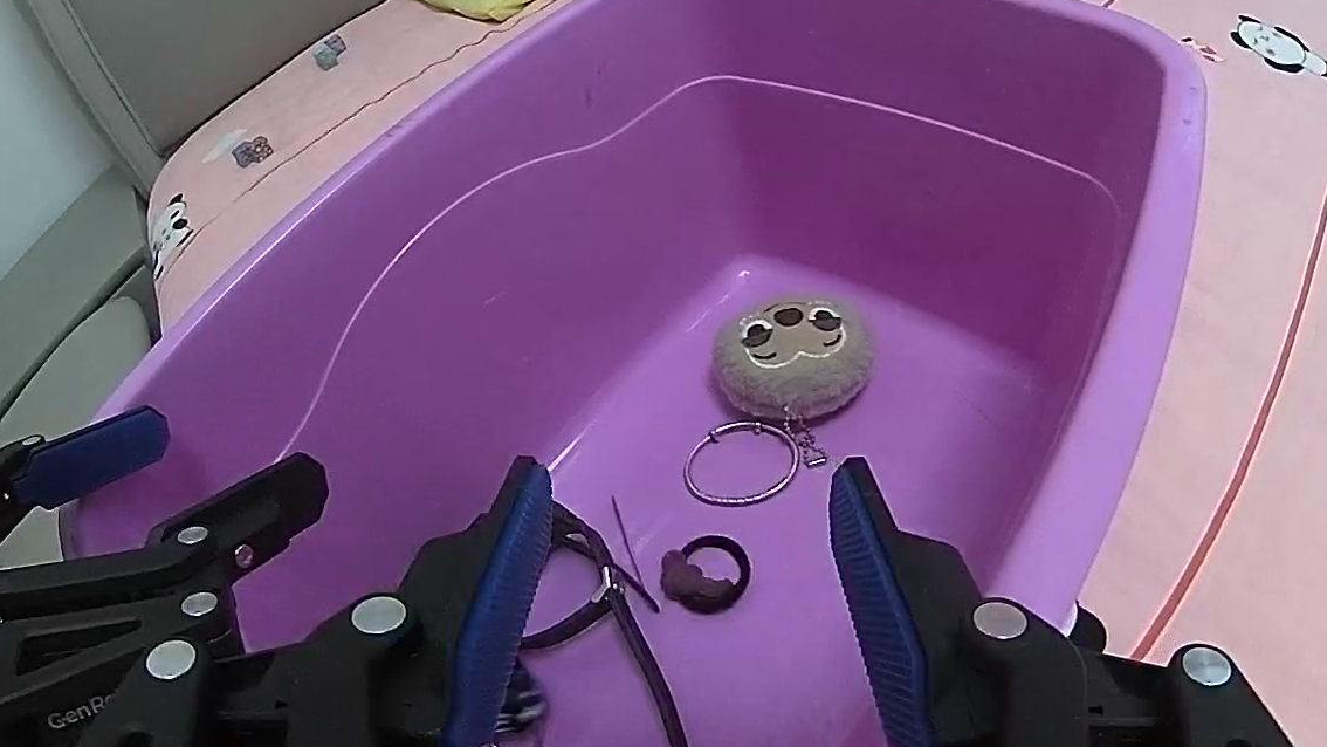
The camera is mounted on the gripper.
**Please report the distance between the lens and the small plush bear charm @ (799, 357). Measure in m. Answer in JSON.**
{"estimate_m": 0.329}

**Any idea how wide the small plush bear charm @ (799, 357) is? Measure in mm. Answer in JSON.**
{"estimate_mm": 75}

